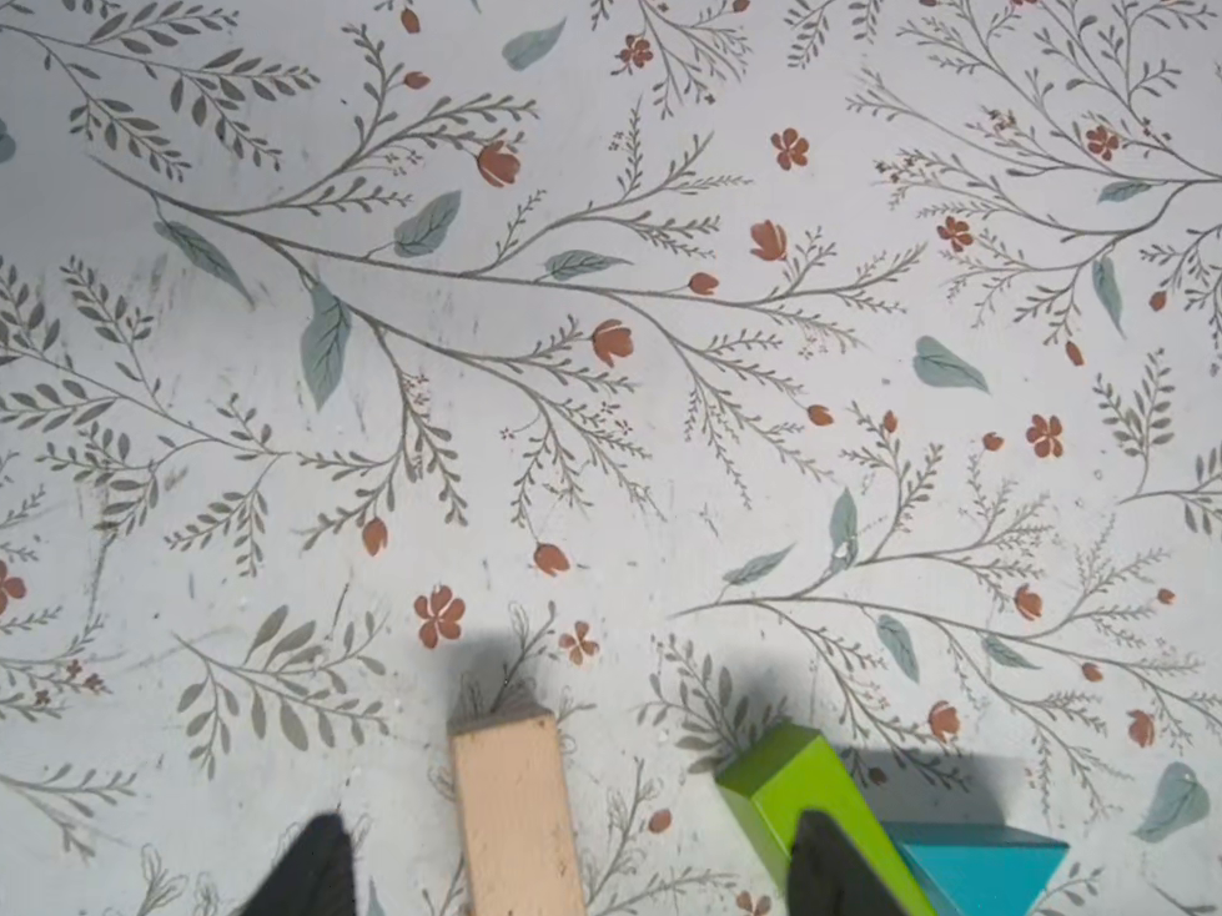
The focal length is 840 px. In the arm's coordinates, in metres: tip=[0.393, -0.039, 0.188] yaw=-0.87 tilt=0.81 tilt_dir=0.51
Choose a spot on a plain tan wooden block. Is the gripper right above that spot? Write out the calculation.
Plain tan wooden block: pixel (511, 761)
Going straight down, the gripper lands at: (464, 749)
Error right in the image ≈ 0.013 m
Error up in the image ≈ -0.003 m
Image right, in the arm's axes = (cos(yaw), sin(yaw)) = (cos(-0.87), sin(-0.87)) = (0.645, -0.764)
Image up, in the arm's axes = (-sin(yaw), cos(yaw)) = (0.764, 0.645)
Move = error right * image right + error up * image up = 0.013 * (0.645, -0.764) + (-0.003) * (0.764, 0.645) = (0.006, -0.012) m
New position = tip + move = (0.393, -0.039) + (0.006, -0.012) = (0.399, -0.051) m
Length of the move = sqrt(0.006^2 + (-0.012)^2) = 0.013 m
Lined up (within 0.02 m)? 0.013 < 0.02, so yes
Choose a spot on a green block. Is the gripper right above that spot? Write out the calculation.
Green block: pixel (785, 776)
Going straight down, the gripper lands at: (464, 749)
Error right in the image ≈ 0.091 m
Error up in the image ≈ -0.007 m
Image right, in the arm's axes = (cos(yaw), sin(yaw)) = (cos(-0.87), sin(-0.87)) = (0.645, -0.764)
Image up, in the arm's axes = (-sin(yaw), cos(yaw)) = (0.764, 0.645)
Move = error right * image right + error up * image up = 0.091 * (0.645, -0.764) + (-0.007) * (0.764, 0.645) = (0.053, -0.074) m
New position = tip + move = (0.393, -0.039) + (0.053, -0.074) = (0.446, -0.113) m
Length of the move = sqrt(0.053^2 + (-0.074)^2) = 0.091 m
Lined up (within 0.02 m)? 0.091 >= 0.02, so no
